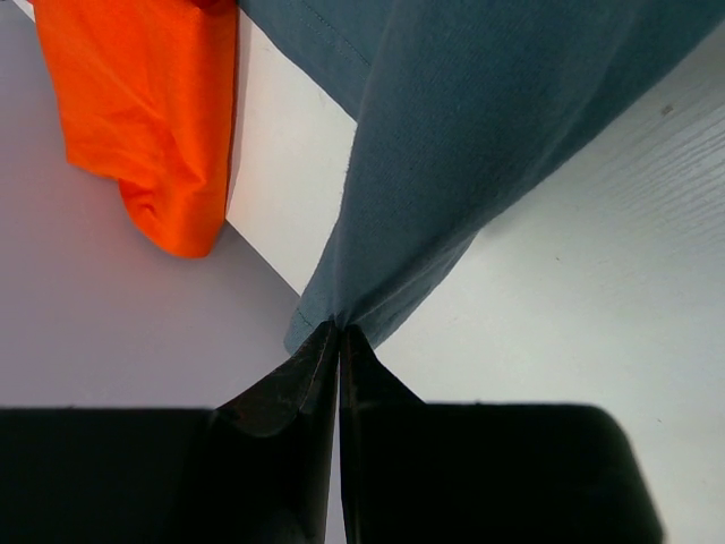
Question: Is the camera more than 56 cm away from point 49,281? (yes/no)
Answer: No.

